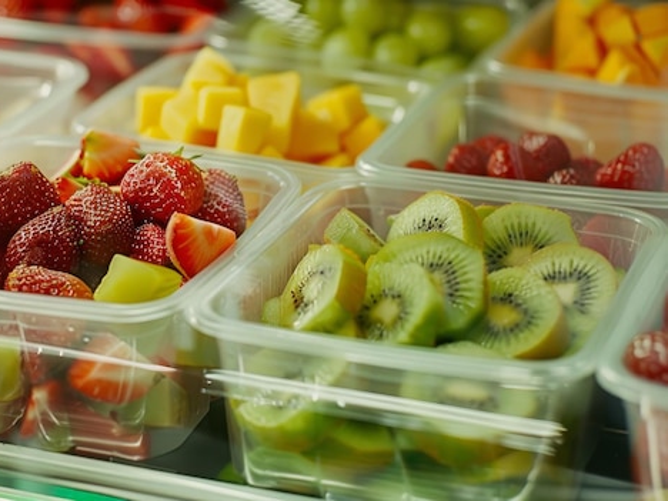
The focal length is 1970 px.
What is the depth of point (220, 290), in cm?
83.2
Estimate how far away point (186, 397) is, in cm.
82.1
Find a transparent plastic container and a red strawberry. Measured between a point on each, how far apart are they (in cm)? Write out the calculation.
Transparent plastic container: at (34, 330), depth: about 82.0 cm
Red strawberry: at (110, 371), depth: about 81.4 cm
Offset across the image: about 3.6 cm
Depth offset = 82.0 - 81.4 = 0.6 cm
Distance = sqrt(offset across the image^2 + depth offset^2) = sqrt(3.6^2 + 0.6^2) = 3.6 cm
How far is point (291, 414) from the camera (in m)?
0.783
